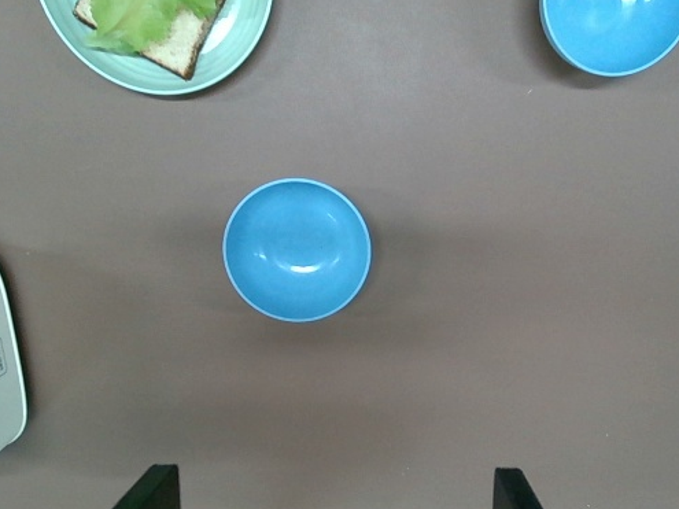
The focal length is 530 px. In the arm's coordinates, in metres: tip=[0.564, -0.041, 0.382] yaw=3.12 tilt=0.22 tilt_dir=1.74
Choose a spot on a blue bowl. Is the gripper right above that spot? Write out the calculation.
Blue bowl: pixel (296, 244)
Where the gripper would land: (345, 229)
Offset right in the picture ≈ -0.050 m
Offset up in the picture ≈ -0.016 m
Picture right, in the arm's axes = (cos(yaw), sin(yaw)) = (cos(3.12), sin(3.12)) = (-1.000, 0.022)
Picture up, in the arm's axes = (-sin(yaw), cos(yaw)) = (-0.022, -1.000)
Move = offset right · picture right + offset up · picture up = -0.050 · (-1.000, 0.022) + (-0.016) · (-0.022, -1.000) = (0.050, 0.015) m
Goal = tip + move = (0.564, -0.041) + (0.050, 0.015) = (0.614, -0.026) m
Distance to move = √(0.050² + 0.015²) = 0.052 m
Lined up (within 0.02 m)? 0.052 ≥ 0.02, so no
